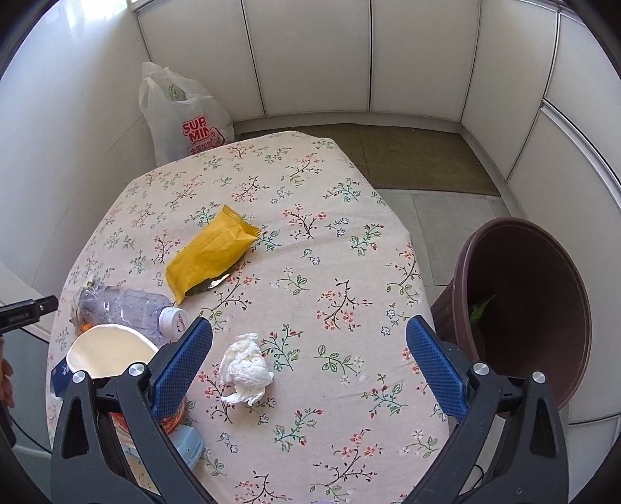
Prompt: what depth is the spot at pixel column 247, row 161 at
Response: About 14.7 in

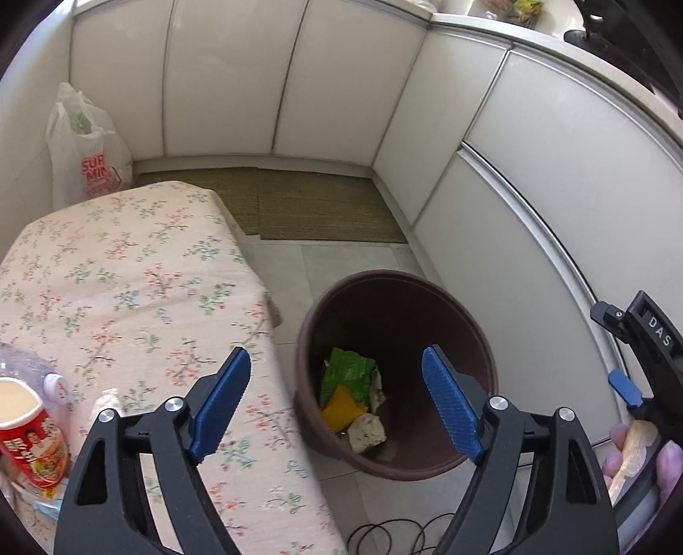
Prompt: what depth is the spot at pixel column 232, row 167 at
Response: About 34.0 in

